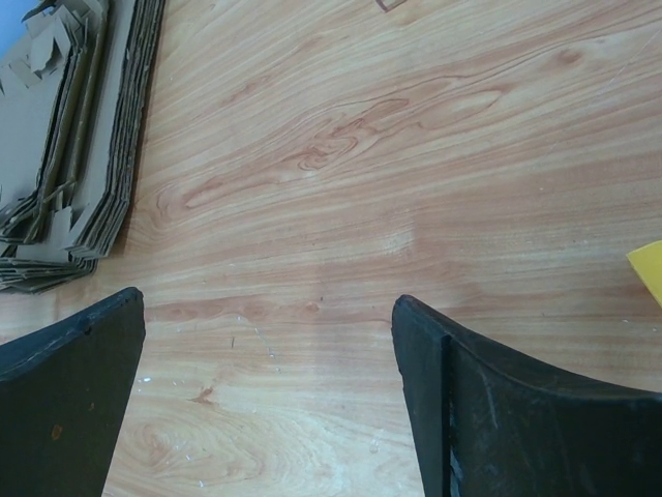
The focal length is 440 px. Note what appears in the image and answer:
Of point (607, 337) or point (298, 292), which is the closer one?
point (607, 337)

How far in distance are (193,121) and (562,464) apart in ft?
1.276

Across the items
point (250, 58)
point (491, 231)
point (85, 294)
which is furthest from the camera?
point (85, 294)

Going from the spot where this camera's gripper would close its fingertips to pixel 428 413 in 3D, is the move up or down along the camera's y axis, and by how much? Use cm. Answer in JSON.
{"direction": "down", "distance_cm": 2.4}

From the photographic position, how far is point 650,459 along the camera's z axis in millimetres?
52

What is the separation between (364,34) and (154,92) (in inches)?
10.09

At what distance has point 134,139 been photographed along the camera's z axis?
0.426 meters

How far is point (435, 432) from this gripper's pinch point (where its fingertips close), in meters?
0.067

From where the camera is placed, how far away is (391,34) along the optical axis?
0.279 m

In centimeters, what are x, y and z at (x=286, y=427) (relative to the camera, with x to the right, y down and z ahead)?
(-2.7, 10.7, 26.4)

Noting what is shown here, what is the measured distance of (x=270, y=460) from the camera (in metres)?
0.265

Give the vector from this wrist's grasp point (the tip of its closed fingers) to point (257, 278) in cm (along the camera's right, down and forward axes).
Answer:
(-3.0, 0.3, 15.5)

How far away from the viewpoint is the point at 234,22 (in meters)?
0.384

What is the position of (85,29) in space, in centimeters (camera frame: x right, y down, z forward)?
(-28.6, -25.5, 48.4)

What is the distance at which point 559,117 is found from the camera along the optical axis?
213mm

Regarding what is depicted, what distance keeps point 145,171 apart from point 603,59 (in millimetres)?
371

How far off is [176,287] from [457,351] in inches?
11.88

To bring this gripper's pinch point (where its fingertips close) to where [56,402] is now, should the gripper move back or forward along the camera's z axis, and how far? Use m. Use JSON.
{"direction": "back", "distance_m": 0.062}

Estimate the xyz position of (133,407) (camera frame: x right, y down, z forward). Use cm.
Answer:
(-16.5, 13.3, 35.5)

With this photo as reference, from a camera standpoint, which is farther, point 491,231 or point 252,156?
point 252,156

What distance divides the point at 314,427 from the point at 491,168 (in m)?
0.168

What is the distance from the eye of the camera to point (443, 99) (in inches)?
9.80

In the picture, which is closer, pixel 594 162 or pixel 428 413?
pixel 428 413

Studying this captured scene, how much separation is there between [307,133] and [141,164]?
21.6cm

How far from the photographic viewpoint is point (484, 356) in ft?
0.302

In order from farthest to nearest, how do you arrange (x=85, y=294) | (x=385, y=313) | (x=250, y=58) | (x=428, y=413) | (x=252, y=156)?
1. (x=85, y=294)
2. (x=250, y=58)
3. (x=252, y=156)
4. (x=385, y=313)
5. (x=428, y=413)

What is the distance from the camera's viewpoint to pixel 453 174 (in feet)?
0.777
